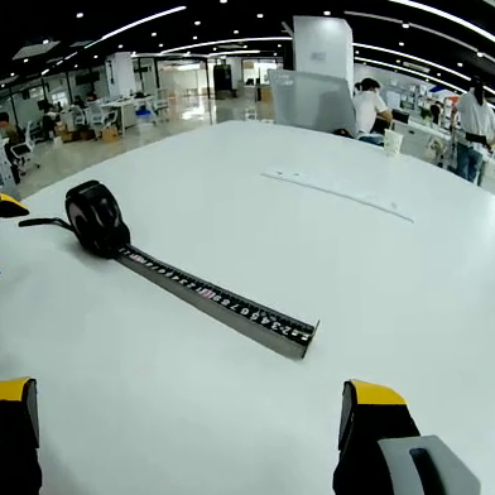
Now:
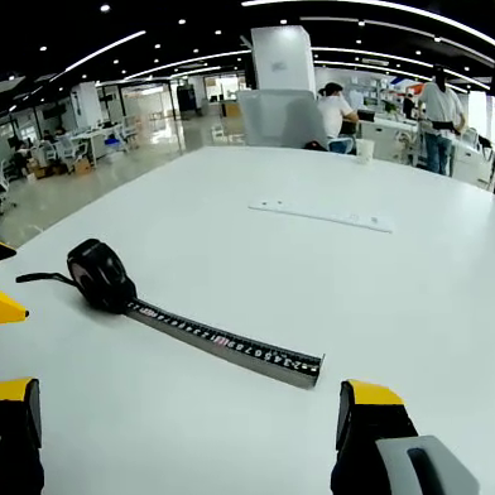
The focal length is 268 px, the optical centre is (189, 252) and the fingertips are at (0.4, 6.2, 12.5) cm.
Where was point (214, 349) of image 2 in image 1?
[199, 302]
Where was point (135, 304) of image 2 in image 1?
[126, 250]
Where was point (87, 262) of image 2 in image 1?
[82, 200]
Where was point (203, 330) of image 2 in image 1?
[190, 280]
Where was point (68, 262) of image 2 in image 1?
[66, 202]
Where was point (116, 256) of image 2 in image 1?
[113, 199]
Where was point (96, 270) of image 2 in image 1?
[90, 210]
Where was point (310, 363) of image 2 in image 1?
[302, 330]
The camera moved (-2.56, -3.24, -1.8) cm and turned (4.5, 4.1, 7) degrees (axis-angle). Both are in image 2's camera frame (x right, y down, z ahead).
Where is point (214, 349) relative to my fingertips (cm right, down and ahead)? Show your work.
Match in image 1: (199, 302)
Lens distortion: small
Without the rotation = (199, 302) rotated by (-4.5, -4.1, -7) degrees = (187, 324)
Disparity in x = 187 - 214 = -27 px
Pixels from centre = 187 - 189 = -2 px
Depth = (focal length * move right - pixels from centre * move ahead) / disparity = (268 * (-2.56) - (-2) * (-1.8)) / (-27) = (-686.08 - 3.6) / (-27) = -689.68 / (-27) = 25.5 cm
Right of the camera ~ 2.5 cm
Down from the camera ~ 9.7 cm
Offset = (right, down, depth) - fingertips = (2.5, 9.7, 25.5) - (0.4, 6.2, 12.5) = (2.1, 3.5, 13.0) cm
Between the fingers? no
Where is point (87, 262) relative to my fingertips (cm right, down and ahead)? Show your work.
Match in image 1: (82, 200)
Lens distortion: small
Without the rotation = (82, 200) rotated by (-4.5, -4.1, -7) degrees = (56, 235)
Disparity in x = 56 - 87 = -31 px
Pixels from centre = 56 - 189 = -133 px
Depth = (focal length * move right - pixels from centre * move ahead) / disparity = (268 * (-2.56) - (-133) * (-1.8)) / (-31) = (-686.08 - 239.4) / (-31) = -925.48 / (-31) = 29.9 cm
Right of the camera ~ -11.9 cm
Down from the camera ~ 1.1 cm
Offset = (right, down, depth) - fingertips = (-11.9, 1.1, 29.9) - (0.4, 6.2, 12.5) = (-12.3, -5.1, 17.4) cm
Between the fingers? no
